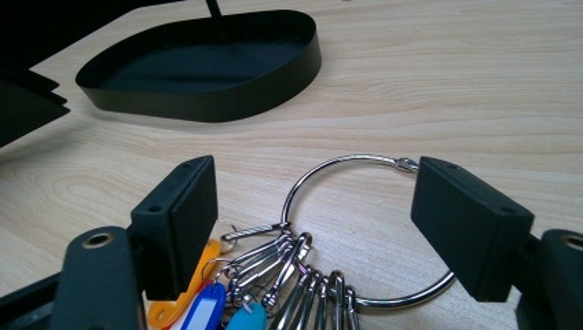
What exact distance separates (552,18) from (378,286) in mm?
268

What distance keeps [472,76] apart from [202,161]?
0.677ft

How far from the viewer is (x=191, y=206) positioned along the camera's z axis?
0.08 meters

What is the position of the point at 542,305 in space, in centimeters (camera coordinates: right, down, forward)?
(5.1, 2.9, 6.0)

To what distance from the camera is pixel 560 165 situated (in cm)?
14.7

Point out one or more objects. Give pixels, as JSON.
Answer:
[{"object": "steel key ring", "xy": [358, 230]}]

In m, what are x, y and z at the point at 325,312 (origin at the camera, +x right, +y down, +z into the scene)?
(0.014, 0.060, 0.120)

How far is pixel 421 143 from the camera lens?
17.9cm

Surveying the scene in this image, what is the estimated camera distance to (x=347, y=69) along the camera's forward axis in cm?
26.1

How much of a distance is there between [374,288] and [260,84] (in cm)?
16.2

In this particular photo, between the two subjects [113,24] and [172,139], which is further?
[113,24]

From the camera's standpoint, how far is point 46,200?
0.23 meters

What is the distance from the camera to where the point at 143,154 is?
0.24 meters

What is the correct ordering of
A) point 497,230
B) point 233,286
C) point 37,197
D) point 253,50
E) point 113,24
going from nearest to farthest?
point 497,230, point 233,286, point 37,197, point 253,50, point 113,24

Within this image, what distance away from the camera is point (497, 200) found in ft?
0.23

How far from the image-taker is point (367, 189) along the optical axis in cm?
16.5

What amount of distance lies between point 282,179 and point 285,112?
7.3 cm

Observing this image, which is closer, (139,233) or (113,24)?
(139,233)
